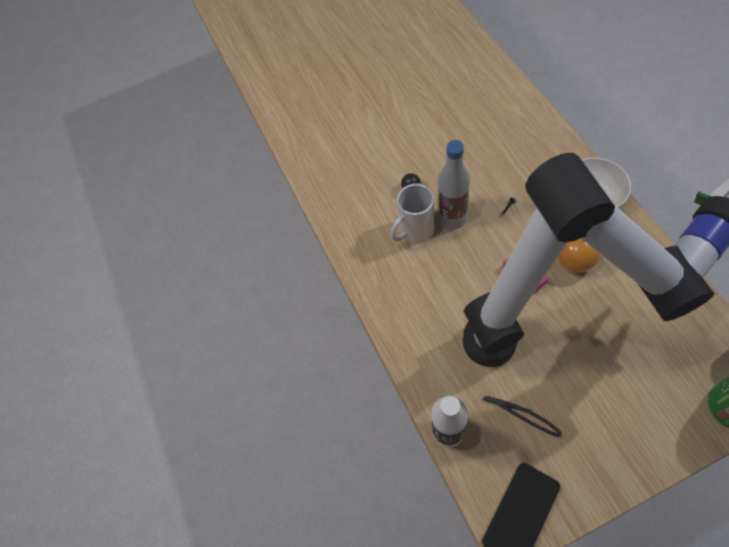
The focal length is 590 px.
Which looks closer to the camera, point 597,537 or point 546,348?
point 546,348

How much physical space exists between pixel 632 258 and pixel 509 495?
1.479 ft

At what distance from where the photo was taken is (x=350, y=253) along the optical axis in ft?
4.02

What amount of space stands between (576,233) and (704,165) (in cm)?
163.1

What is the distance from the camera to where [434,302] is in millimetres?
1154

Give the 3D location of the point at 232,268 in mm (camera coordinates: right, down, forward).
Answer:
(-459, -18, 2059)

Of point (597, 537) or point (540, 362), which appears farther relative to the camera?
point (597, 537)

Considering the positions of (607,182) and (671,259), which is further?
(607,182)

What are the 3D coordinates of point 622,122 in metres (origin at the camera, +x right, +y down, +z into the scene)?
(0.943, -0.552, 2.156)

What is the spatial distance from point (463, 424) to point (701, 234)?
444 millimetres

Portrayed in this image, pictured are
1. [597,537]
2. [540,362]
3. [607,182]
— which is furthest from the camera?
[597,537]

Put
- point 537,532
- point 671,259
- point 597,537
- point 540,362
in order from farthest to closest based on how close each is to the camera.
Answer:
1. point 597,537
2. point 540,362
3. point 537,532
4. point 671,259

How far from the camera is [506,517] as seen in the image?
95.8 centimetres

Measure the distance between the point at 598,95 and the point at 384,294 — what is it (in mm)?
1526

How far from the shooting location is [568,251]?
3.607 ft

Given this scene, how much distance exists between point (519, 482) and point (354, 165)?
0.74 m

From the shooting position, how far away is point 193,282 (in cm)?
205.2

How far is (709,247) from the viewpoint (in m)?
0.83

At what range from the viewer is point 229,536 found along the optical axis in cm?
166.2

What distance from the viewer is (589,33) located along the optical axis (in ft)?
7.78

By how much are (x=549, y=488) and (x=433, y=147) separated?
743 mm

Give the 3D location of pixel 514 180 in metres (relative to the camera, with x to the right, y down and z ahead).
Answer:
(0.320, -0.198, 1.261)

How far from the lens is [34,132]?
97.13 inches
